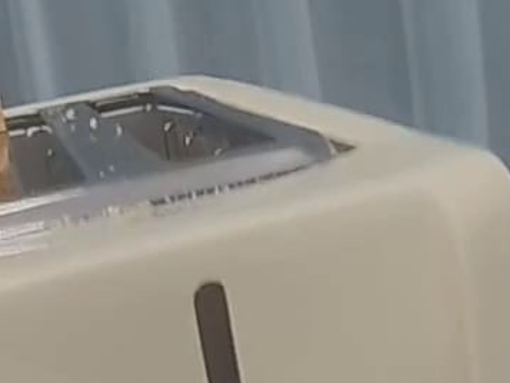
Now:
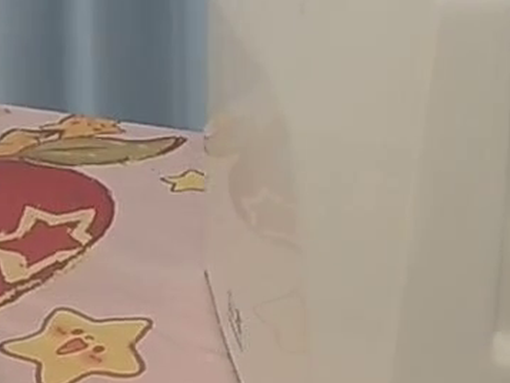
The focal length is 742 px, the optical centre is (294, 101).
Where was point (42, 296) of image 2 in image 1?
out of view
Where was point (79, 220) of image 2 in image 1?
out of view
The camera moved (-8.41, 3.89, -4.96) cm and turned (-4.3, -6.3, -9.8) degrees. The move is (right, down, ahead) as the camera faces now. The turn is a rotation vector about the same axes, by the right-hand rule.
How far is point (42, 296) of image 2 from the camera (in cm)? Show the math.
In image 1: out of view, so can't triangulate
Depth by eye ≈ 33.1 cm
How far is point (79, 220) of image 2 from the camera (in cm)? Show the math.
In image 1: out of view, so can't triangulate
Depth by eye ≈ 41.5 cm
